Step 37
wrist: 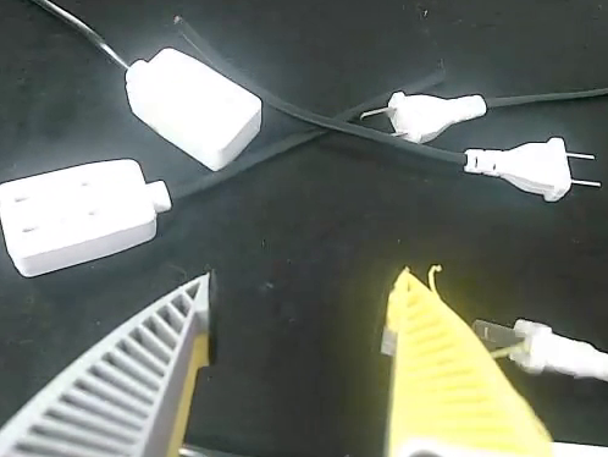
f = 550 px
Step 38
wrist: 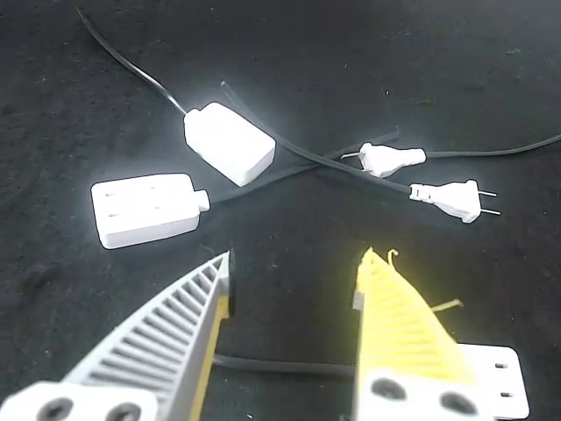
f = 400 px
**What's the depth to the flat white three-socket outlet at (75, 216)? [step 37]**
178 millimeters.

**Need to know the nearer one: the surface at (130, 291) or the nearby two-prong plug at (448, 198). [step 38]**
The surface at (130, 291).

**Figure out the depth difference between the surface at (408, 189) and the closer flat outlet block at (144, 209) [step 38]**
39 millimeters.

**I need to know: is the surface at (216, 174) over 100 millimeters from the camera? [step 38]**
Yep.

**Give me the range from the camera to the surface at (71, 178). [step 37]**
183 millimeters.

